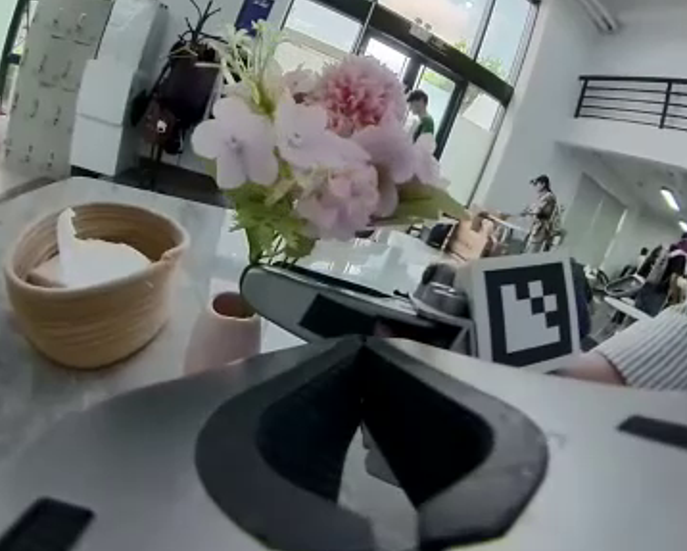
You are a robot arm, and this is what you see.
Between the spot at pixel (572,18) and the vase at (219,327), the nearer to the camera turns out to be the vase at (219,327).
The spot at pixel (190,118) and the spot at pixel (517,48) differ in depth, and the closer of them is the spot at pixel (190,118).
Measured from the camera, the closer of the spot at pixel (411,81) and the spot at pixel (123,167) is the spot at pixel (123,167).
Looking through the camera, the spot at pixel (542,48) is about 2.96 m away.
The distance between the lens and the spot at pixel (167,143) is 2.09 m.
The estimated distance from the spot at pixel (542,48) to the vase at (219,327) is 5.35 m.
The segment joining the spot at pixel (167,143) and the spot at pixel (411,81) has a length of 3.01 m.
